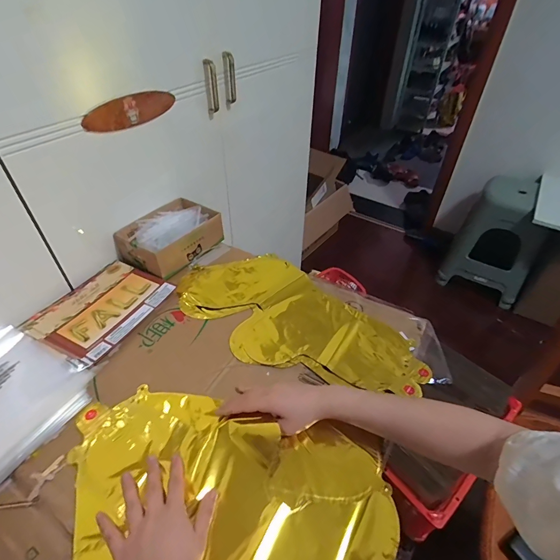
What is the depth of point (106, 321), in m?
0.595
